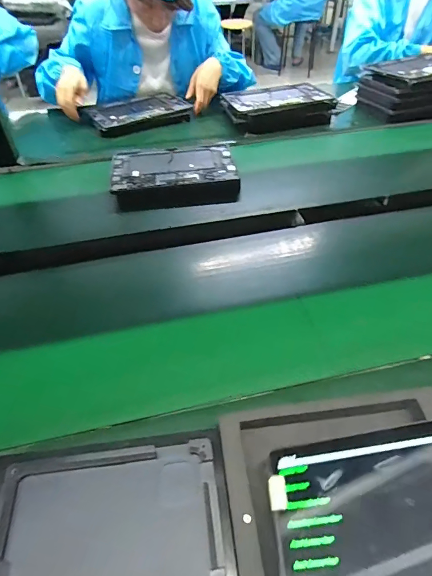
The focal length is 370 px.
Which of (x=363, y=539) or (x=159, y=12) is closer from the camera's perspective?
(x=363, y=539)

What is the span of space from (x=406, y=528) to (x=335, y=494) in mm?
53

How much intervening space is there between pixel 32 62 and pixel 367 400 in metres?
1.397

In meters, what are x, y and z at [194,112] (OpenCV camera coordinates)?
(-0.060, -0.489, 1.042)

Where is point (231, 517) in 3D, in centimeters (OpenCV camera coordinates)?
(1.3, 19.5, 31.8)

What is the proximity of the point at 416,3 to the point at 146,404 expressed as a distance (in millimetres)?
1601

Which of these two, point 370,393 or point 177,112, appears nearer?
point 370,393

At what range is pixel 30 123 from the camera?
1239 millimetres

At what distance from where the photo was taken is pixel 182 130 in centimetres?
102.9

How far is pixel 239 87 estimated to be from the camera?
1108mm

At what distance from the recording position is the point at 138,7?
0.951m

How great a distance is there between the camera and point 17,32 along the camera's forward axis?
111.8 cm

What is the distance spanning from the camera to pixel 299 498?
30.9 cm

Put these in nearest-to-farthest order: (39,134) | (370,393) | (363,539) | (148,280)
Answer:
(363,539) < (370,393) < (148,280) < (39,134)

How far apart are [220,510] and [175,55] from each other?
1.192 meters

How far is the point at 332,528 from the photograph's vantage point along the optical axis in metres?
0.288

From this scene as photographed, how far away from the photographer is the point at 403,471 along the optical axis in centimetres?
29.8

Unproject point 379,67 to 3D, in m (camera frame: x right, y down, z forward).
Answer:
(0.437, -0.588, 0.996)

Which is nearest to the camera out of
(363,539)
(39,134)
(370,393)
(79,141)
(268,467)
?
(363,539)

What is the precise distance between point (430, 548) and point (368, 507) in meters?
0.044

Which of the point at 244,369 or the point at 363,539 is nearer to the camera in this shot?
the point at 363,539

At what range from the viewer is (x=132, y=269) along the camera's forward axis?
2.276 ft

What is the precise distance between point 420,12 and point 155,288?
4.618 feet
